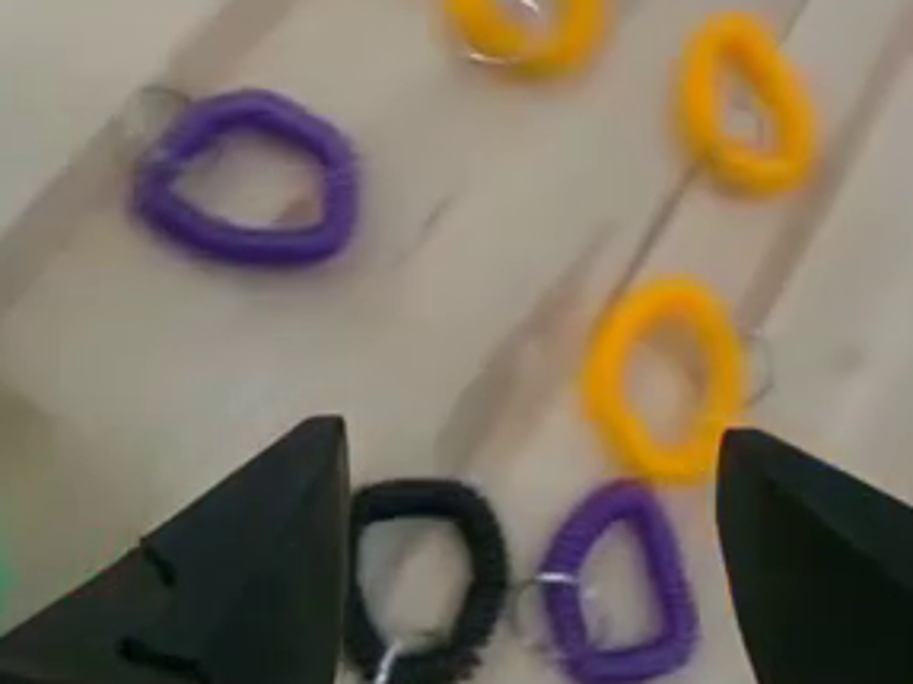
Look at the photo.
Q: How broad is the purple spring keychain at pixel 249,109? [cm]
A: 5.3 centimetres
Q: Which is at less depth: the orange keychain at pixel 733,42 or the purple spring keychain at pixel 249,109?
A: The purple spring keychain
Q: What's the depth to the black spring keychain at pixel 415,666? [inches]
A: 9.7 inches
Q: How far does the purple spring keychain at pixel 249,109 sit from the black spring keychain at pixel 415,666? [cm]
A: 14.0 centimetres
